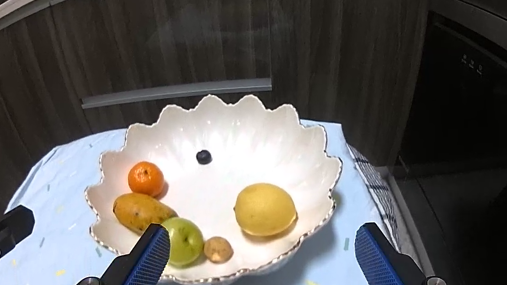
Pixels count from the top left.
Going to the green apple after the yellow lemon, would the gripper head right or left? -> Left.
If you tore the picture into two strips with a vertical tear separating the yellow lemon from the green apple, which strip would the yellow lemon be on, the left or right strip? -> Right.
